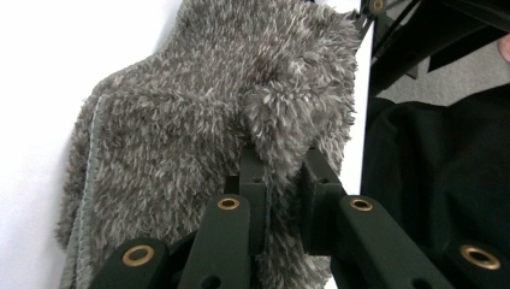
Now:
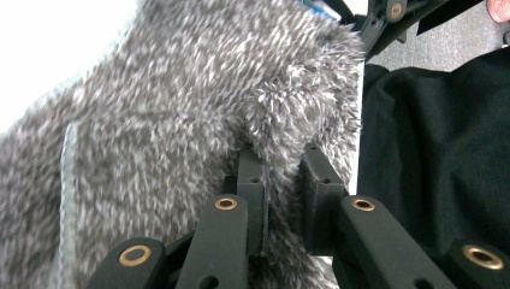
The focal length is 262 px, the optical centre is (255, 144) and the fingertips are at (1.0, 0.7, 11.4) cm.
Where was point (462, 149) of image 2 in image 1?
[455, 171]
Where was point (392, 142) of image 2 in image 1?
[394, 165]
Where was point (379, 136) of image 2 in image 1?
[383, 159]
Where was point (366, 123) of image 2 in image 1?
[371, 147]
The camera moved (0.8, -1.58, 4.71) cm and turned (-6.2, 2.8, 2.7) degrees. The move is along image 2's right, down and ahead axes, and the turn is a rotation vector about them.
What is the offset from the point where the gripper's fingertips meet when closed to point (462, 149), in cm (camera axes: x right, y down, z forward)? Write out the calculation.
Same point in image 1: (455, 171)
Lens distortion: small
With the camera's turn undone = (455, 171) rotated by (6.2, -2.8, -2.7) degrees = (435, 133)
Parallax in x = 435 - 462 = -27 px
Pixels from centre = 435 - 255 = 180 px
Depth = (focal length × move right - pixels from centre × move ahead) / parallax = (262 × 0.8 - 180 × 4.71) / (-27) = (209.6 - 847.8) / (-27) = -638.2 / (-27) = 23.6 cm
Right of the camera ≈ 18.9 cm
Down from the camera ≈ 0.5 cm
Offset = (right, down, depth) - fingertips = (18.9, 0.5, 23.6) - (1.0, 0.7, 11.4) = (17.9, -0.2, 12.2) cm
Between the fingers? no
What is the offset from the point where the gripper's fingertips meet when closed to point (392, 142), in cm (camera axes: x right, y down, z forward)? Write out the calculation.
Same point in image 1: (394, 165)
Lens distortion: small
With the camera's turn undone = (394, 165) rotated by (6.2, -2.8, -2.7) degrees = (378, 130)
Parallax in x = 378 - 392 = -14 px
Pixels from centre = 378 - 255 = 123 px
Depth = (focal length × move right - pixels from centre × move ahead) / parallax = (262 × 0.8 - 123 × 4.71) / (-14) = (209.6 - 579.33) / (-14) = -369.73 / (-14) = 26.4 cm
Right of the camera ≈ 14.0 cm
Down from the camera ≈ -0.2 cm
Offset = (right, down, depth) - fingertips = (14.0, -0.2, 26.4) - (1.0, 0.7, 11.4) = (13.0, -0.9, 15.0) cm
Between the fingers? no
